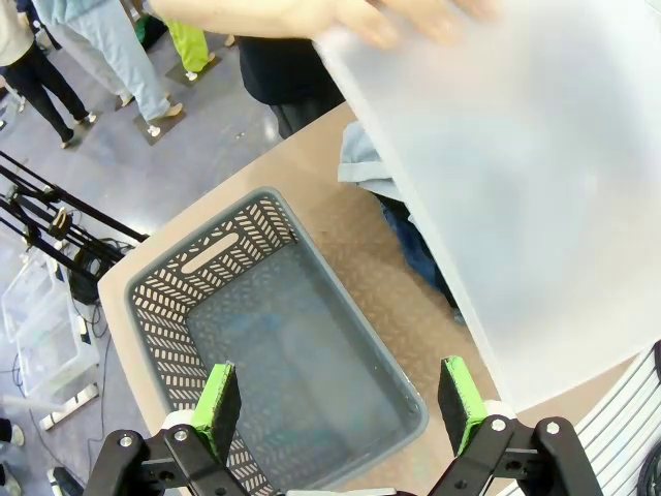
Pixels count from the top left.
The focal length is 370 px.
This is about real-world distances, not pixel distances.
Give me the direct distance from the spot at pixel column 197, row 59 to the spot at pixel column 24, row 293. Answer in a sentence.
The spot at pixel column 197, row 59 and the spot at pixel column 24, row 293 are 1.82 metres apart.
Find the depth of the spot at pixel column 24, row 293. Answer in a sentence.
The picture puts the spot at pixel column 24, row 293 at a depth of 1.69 metres.
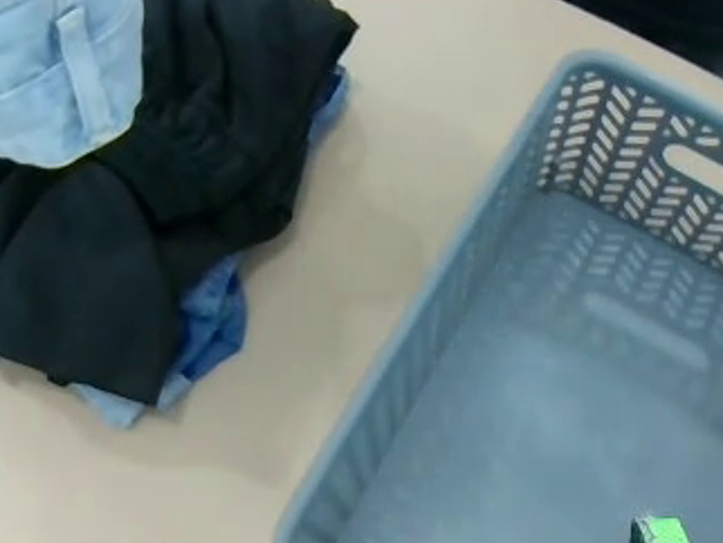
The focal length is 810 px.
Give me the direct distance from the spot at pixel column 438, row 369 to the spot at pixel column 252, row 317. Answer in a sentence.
The spot at pixel column 438, row 369 and the spot at pixel column 252, row 317 are 0.11 metres apart.
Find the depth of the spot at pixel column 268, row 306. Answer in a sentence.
The picture puts the spot at pixel column 268, row 306 at a depth of 0.48 metres.
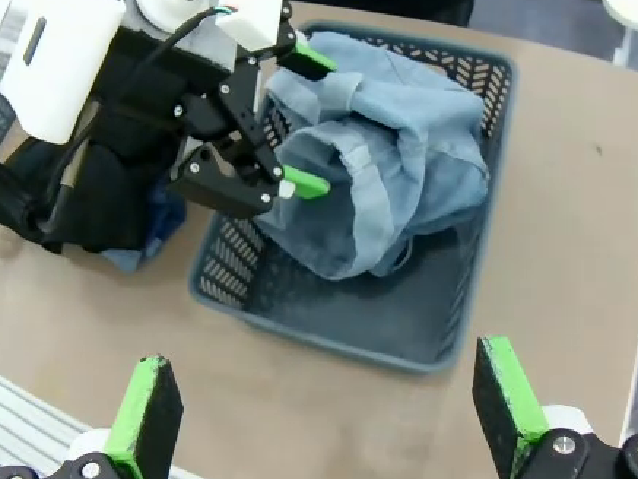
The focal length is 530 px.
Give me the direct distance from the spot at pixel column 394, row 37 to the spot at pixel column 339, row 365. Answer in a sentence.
The spot at pixel column 394, row 37 and the spot at pixel column 339, row 365 are 0.32 metres apart.
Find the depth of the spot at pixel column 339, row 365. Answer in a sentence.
The picture puts the spot at pixel column 339, row 365 at a depth of 0.50 metres.
